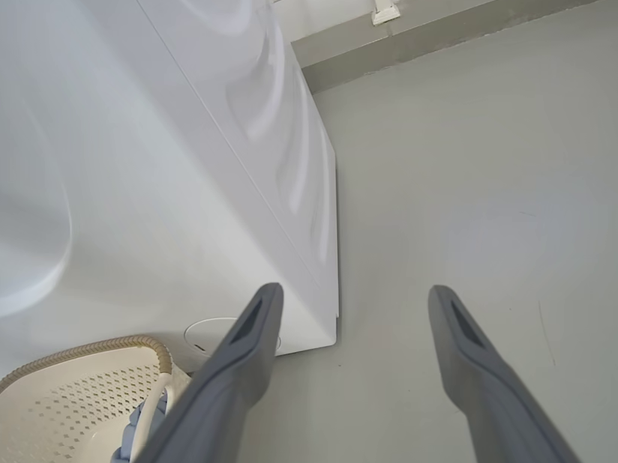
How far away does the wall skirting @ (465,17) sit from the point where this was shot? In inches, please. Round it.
31

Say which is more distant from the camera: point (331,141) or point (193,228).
point (331,141)

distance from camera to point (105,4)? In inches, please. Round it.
8

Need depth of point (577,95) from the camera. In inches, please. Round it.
22

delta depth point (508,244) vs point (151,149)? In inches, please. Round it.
7

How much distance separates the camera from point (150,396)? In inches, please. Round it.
13

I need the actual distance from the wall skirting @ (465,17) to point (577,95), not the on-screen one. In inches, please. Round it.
13

